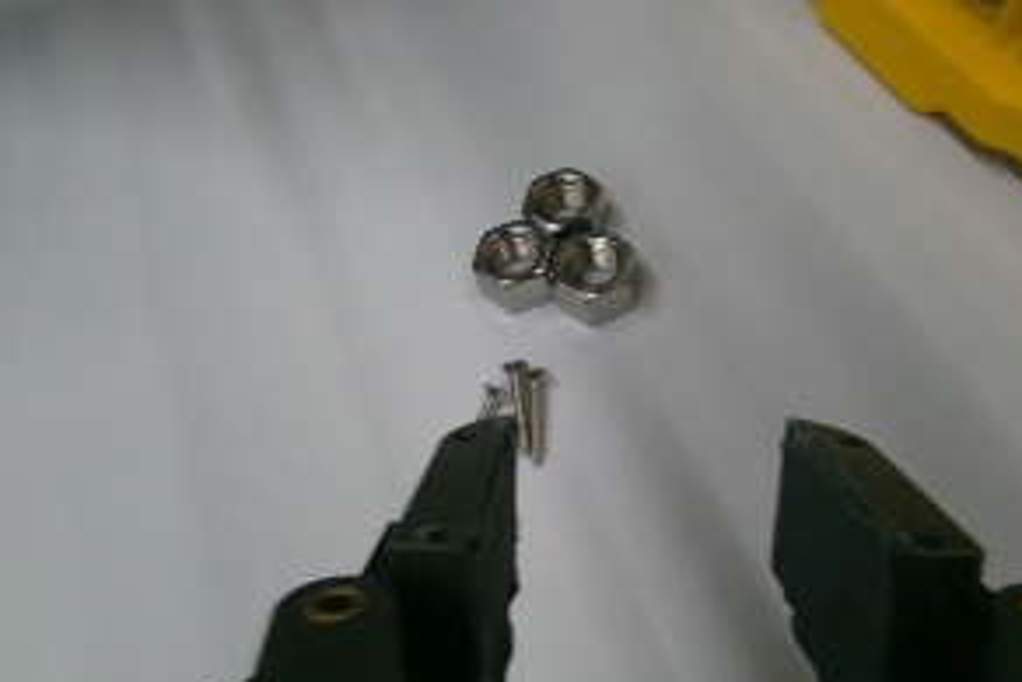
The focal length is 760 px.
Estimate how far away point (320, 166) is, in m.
0.25
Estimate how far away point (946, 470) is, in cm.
16.8
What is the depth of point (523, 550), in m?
0.18
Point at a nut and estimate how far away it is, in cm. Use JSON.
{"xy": [593, 271], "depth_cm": 20.2}
